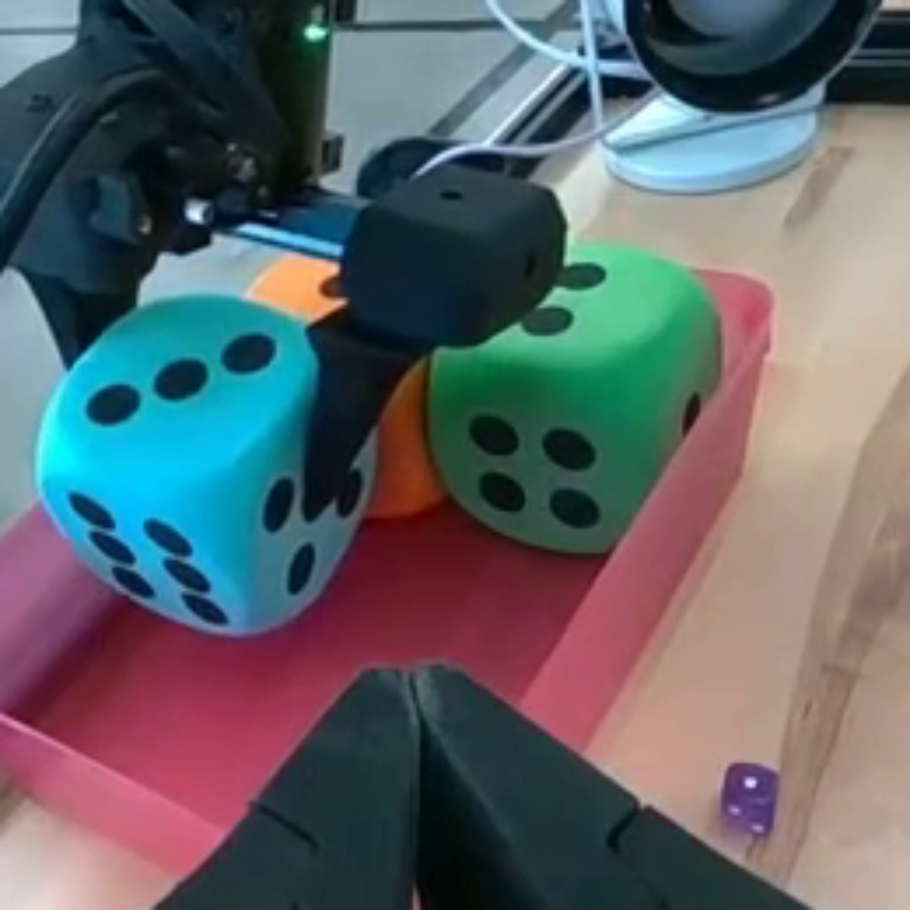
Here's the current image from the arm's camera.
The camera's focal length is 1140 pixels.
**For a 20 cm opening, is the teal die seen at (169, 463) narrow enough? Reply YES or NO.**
YES

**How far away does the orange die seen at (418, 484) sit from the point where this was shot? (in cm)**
around 40.2 cm

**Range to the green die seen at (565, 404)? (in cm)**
around 34.9 cm

